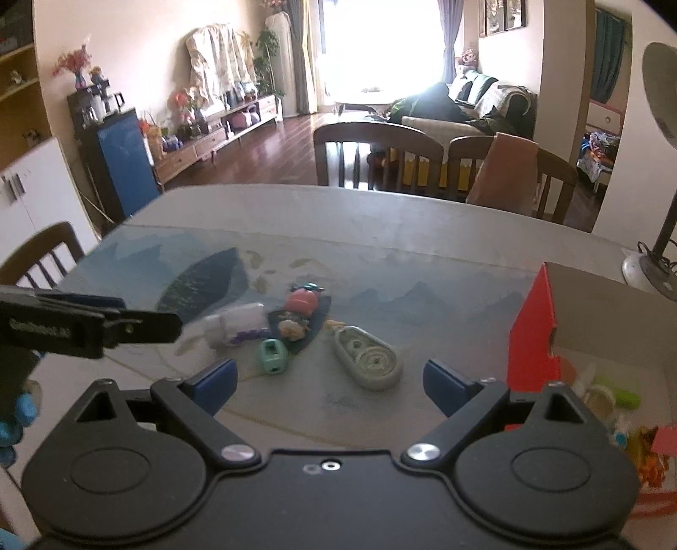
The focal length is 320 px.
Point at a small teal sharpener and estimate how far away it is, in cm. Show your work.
Pixel: (273, 358)
Edge pixels: (273, 338), (273, 374)
Apparent span = 374 - 338 = 36 px
True span ≈ 3.7 cm
Distance from the camera = focal length * true span / apparent span = 320 * 3.7 / 36 = 32.9 cm
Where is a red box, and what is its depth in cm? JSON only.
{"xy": [593, 339], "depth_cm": 26.8}
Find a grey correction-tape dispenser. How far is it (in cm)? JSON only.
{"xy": [368, 358], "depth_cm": 29.8}
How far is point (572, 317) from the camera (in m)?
0.268
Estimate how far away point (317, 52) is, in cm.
357.2
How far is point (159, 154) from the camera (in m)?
2.222
